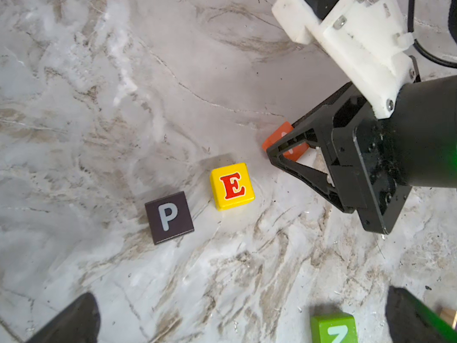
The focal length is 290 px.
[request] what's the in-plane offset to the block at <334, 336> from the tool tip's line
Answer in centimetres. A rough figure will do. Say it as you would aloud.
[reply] six centimetres right, twelve centimetres down
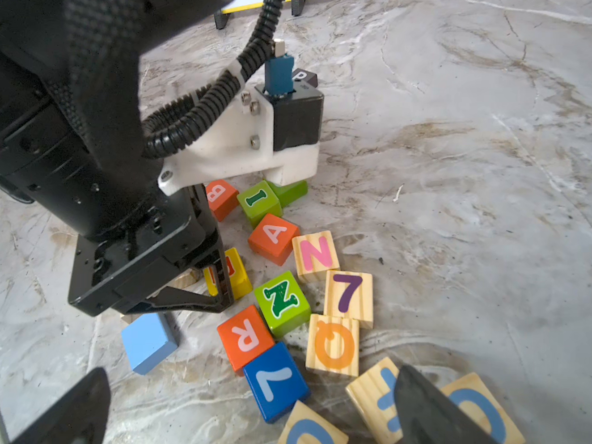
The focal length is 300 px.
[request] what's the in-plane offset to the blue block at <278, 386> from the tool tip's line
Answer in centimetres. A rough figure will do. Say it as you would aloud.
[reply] one centimetre right, seven centimetres down
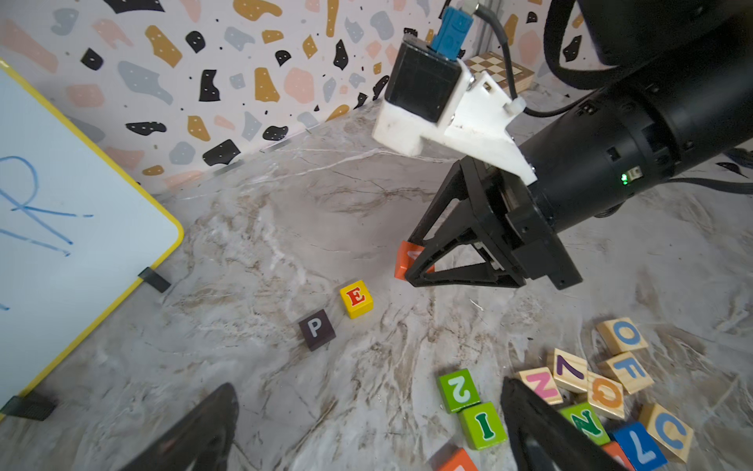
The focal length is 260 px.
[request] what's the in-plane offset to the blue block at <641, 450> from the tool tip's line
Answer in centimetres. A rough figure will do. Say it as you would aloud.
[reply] twenty-three centimetres right, fifteen centimetres down
